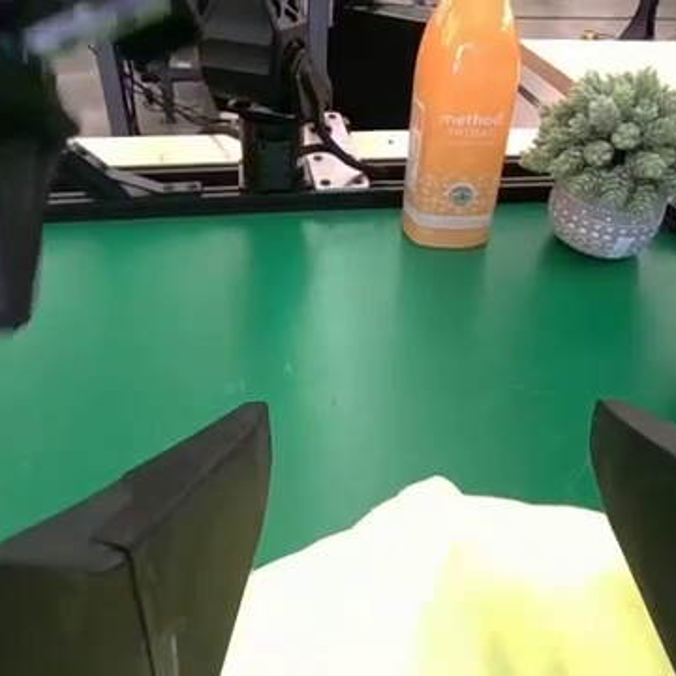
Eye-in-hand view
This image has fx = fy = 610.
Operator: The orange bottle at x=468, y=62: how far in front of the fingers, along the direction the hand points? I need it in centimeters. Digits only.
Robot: 37.3
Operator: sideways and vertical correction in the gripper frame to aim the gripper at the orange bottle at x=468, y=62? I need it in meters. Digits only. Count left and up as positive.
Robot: -0.058, 0.084
